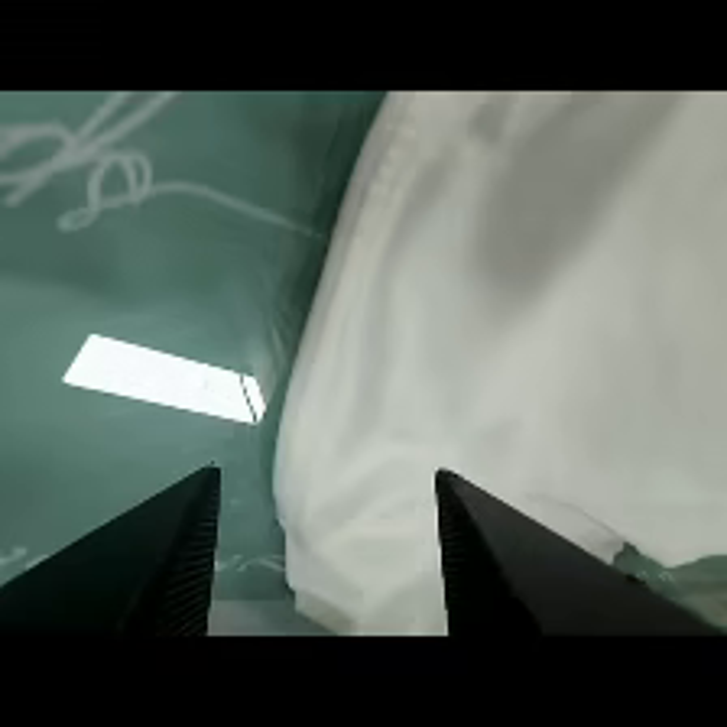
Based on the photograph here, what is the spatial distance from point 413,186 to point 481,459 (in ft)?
0.39

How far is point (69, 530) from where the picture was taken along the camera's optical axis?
21.1 centimetres

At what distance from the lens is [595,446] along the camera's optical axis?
314mm

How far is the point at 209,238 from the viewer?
17.2cm

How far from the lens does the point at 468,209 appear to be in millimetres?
207

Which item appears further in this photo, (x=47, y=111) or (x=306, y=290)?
(x=306, y=290)

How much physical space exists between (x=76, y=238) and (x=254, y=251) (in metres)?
0.04

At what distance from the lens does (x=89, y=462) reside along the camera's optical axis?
0.20 metres

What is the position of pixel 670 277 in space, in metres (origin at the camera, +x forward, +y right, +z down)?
(0.269, 0.114, -0.034)

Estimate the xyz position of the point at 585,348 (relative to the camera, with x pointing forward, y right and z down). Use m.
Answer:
(0.271, 0.086, -0.009)

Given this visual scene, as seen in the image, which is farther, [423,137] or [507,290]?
[507,290]

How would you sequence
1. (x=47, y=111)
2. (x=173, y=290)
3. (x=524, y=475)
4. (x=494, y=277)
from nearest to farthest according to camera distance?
1. (x=47, y=111)
2. (x=173, y=290)
3. (x=494, y=277)
4. (x=524, y=475)

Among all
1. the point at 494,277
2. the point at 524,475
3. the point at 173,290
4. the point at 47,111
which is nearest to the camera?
the point at 47,111

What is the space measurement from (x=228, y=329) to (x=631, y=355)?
0.542ft

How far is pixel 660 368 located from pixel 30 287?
0.24 m

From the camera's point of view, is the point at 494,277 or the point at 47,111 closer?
the point at 47,111

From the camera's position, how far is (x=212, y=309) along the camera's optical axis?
18.5 cm

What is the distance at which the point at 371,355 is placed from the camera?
218 mm

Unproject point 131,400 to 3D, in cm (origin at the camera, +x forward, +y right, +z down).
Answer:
(19.1, -5.1, 0.6)

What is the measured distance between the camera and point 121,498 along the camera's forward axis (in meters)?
0.21

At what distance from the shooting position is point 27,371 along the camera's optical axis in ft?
0.57

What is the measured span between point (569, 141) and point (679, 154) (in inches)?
1.86

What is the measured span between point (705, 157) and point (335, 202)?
0.429ft
